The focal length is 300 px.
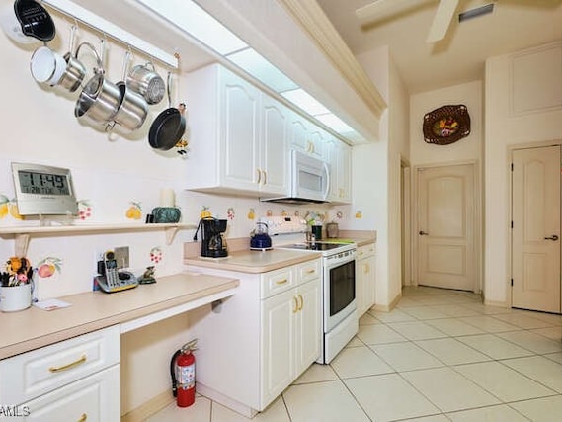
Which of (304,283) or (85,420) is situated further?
(304,283)

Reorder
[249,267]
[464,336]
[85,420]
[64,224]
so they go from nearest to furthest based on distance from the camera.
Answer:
[85,420], [64,224], [249,267], [464,336]

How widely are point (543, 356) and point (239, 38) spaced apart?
342 centimetres

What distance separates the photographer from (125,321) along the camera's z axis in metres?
1.18

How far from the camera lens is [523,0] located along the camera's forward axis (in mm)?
2944

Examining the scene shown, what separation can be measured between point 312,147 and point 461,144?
10.2 ft

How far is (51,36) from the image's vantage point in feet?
4.14

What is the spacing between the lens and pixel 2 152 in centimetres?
122

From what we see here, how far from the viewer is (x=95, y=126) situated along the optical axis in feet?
5.03

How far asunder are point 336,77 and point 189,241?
5.78 feet

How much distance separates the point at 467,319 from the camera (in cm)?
347

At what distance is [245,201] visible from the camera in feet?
8.42

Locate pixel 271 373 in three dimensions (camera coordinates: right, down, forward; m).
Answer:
(-0.06, 0.97, 1.78)

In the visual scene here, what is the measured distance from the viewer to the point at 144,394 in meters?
1.76

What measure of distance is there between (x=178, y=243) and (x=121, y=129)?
768 mm

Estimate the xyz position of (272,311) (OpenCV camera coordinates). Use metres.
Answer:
(-0.06, 0.61, 1.80)

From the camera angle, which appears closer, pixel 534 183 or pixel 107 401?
pixel 107 401

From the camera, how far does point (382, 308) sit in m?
3.72

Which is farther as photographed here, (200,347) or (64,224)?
(200,347)

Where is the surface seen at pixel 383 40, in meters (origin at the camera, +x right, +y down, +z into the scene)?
(1.24, -2.07, 3.62)

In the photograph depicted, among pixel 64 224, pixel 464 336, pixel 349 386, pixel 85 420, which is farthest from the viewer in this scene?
pixel 464 336

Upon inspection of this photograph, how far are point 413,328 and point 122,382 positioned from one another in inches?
109

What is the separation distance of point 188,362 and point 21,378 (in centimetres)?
108
